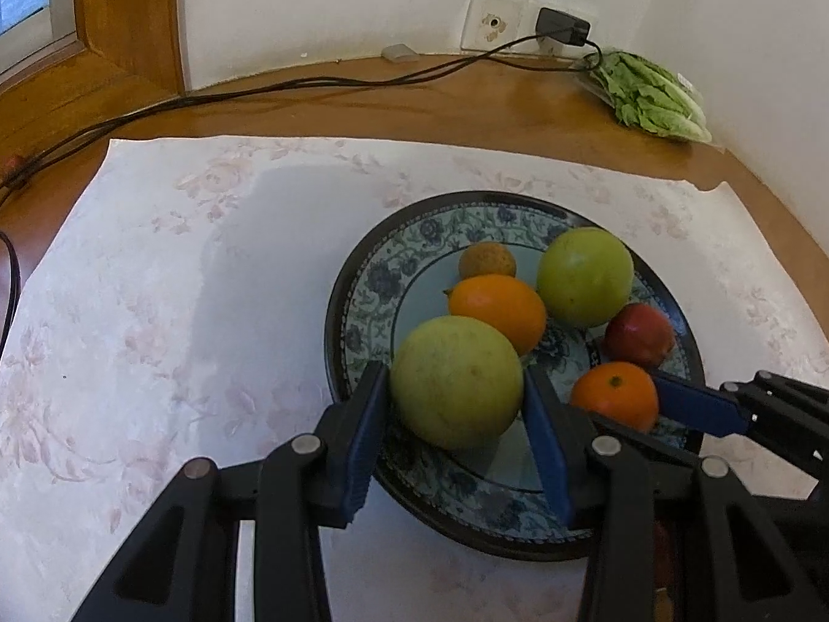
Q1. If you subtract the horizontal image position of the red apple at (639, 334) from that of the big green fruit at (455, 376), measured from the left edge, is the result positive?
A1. no

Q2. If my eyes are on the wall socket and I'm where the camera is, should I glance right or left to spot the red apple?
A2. right

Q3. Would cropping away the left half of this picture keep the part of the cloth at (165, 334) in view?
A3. no

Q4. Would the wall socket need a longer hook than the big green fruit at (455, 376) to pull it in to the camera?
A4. yes

